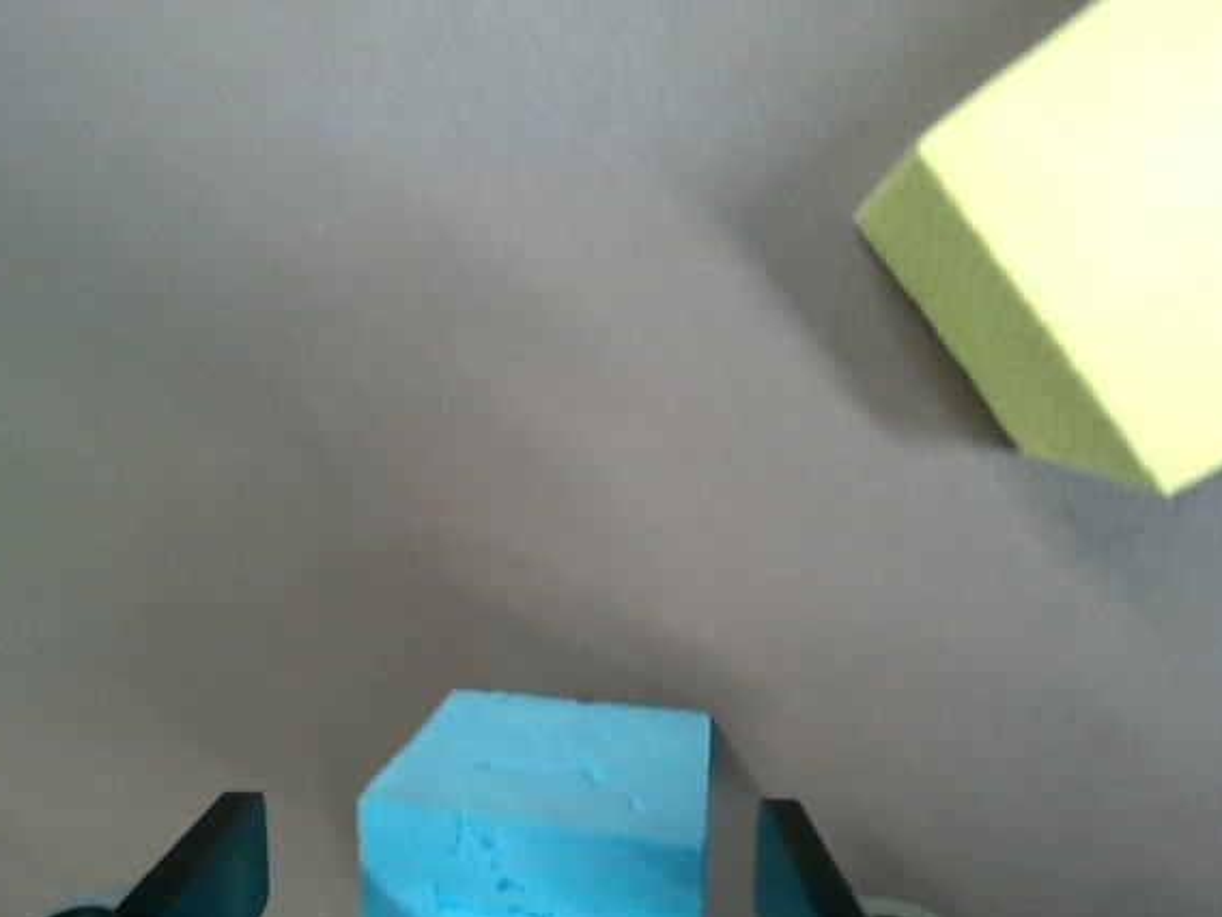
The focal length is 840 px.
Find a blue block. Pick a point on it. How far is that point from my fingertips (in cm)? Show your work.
Where the fingertips would meet: at (513, 841), depth ≈ 16.4 cm
Blue block: at (532, 834), depth ≈ 14.1 cm
Forward = object depth - fingertip depth = 14.1 - 16.4 = -2.3 cm
Right of the fingertips ≈ 0.5 cm
Down from the fingertips ≈ -1.0 cm
Straight-line distance = √(forward² + right² + down²) = √((-2.3)² + 0.5² + (-1.0)²) = 2.6 cm
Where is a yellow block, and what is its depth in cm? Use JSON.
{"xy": [1063, 224], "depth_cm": 10.9}
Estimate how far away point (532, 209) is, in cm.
17.8
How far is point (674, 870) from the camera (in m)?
0.137
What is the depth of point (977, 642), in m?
0.177
